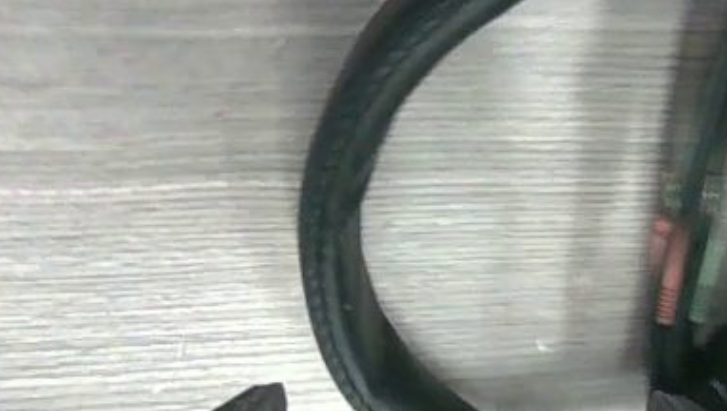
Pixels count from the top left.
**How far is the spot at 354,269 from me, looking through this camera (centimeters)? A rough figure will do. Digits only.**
19

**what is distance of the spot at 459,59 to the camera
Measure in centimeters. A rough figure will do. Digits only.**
21

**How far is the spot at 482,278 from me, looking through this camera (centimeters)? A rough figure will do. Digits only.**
23

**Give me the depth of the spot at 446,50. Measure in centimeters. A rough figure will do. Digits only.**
16

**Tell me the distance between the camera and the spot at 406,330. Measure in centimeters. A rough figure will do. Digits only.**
23

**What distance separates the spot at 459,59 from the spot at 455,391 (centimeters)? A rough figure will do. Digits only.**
10

